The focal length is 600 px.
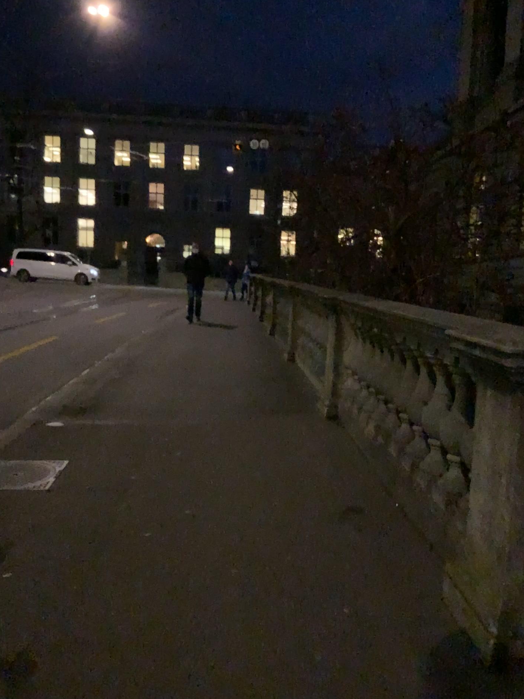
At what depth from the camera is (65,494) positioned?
3.37 metres

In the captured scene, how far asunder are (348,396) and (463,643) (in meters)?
2.82

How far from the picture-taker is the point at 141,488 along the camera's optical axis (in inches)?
137

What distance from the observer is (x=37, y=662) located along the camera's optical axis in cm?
197

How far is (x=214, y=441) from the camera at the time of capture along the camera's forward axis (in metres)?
4.40

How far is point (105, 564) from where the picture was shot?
2601 mm

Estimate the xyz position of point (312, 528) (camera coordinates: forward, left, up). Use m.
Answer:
(2.99, -0.25, -0.89)

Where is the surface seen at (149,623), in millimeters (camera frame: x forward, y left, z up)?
(2189, 406, -993)

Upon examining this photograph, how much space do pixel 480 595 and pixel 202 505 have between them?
161 cm

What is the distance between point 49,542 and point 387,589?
154 centimetres

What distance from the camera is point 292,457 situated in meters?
4.05

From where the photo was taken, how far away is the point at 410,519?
10.0ft

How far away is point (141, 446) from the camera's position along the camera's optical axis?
4242mm

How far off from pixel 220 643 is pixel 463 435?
1407mm

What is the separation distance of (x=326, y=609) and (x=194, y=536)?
2.71 ft

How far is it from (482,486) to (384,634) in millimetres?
626

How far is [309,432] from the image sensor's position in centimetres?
463

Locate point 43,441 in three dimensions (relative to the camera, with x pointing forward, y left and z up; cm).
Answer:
(429, 156, -66)
